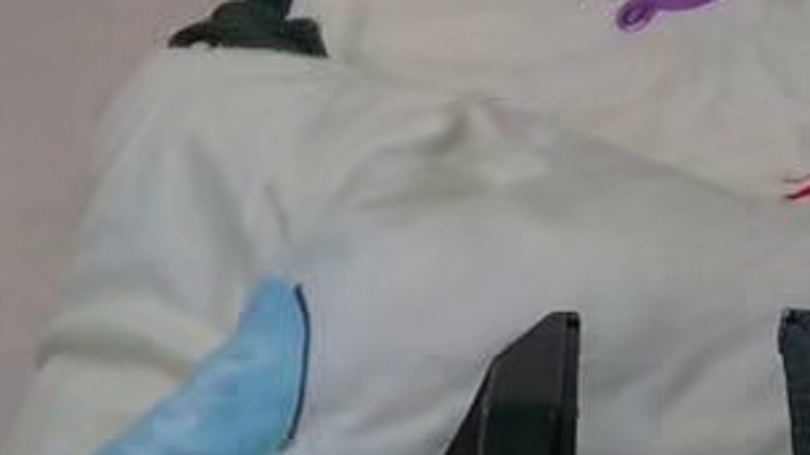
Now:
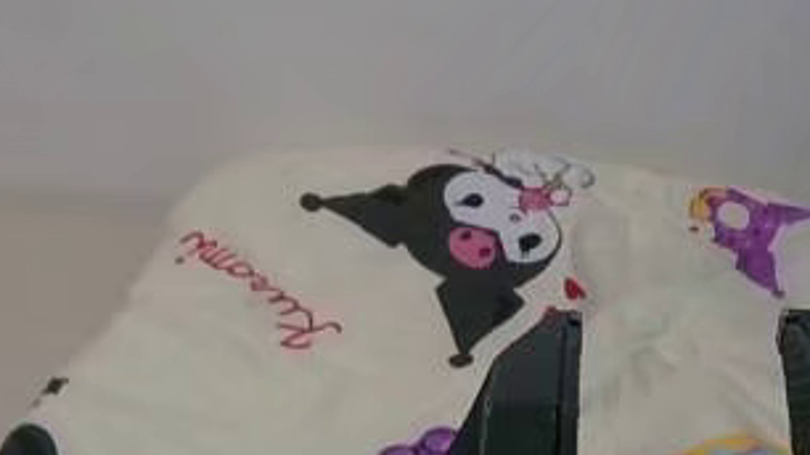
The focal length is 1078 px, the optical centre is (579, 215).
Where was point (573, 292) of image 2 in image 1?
out of view
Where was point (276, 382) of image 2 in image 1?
out of view
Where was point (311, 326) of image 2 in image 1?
out of view
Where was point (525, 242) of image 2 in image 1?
out of view
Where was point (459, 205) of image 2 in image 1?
out of view
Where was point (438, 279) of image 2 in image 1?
out of view
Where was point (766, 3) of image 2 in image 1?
out of view
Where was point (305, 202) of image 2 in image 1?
out of view
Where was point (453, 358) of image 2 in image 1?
out of view
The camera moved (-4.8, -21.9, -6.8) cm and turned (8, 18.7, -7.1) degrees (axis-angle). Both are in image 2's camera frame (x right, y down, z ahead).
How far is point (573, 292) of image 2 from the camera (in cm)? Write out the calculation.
Same point in image 1: out of view, so can't triangulate
Estimated depth: about 83.1 cm
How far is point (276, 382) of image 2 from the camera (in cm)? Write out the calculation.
Same point in image 1: out of view, so can't triangulate
Estimated depth: about 71.6 cm
